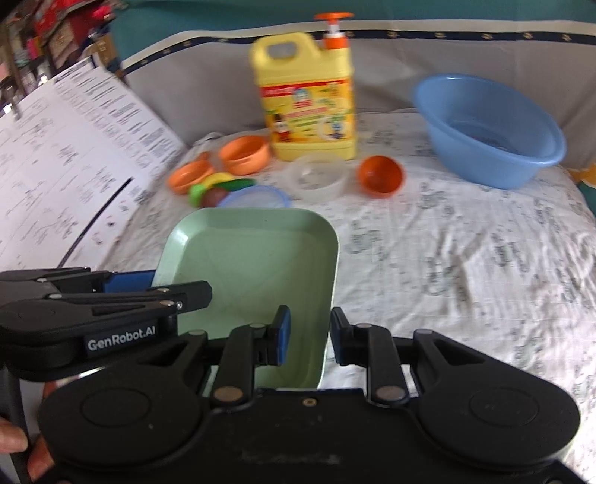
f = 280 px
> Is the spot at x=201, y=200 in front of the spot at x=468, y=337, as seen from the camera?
no
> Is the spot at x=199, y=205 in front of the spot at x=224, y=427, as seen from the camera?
no
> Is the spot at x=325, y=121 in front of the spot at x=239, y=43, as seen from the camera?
yes
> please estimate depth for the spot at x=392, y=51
42.6 cm
